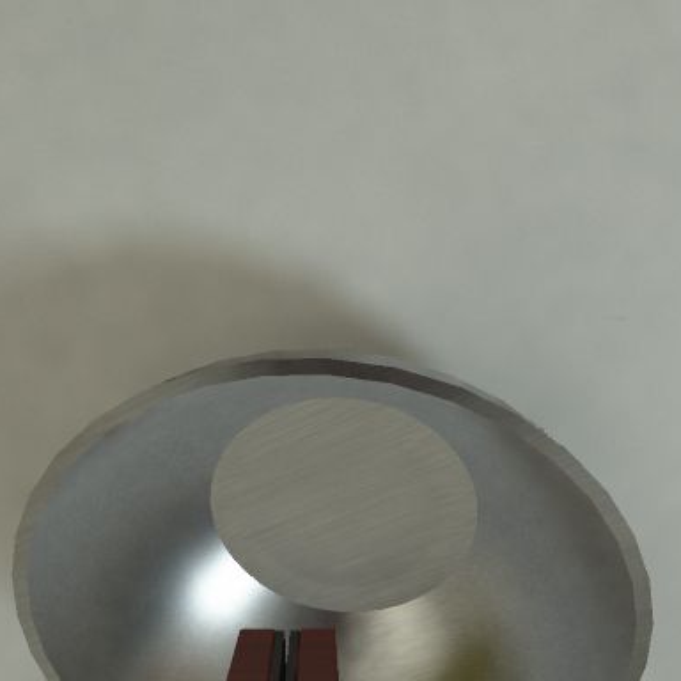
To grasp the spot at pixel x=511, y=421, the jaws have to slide right.
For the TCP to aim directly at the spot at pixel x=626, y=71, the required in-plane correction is 6 cm to the right and 8 cm up.
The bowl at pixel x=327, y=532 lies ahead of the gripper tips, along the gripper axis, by 6 cm.
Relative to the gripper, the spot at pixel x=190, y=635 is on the left.
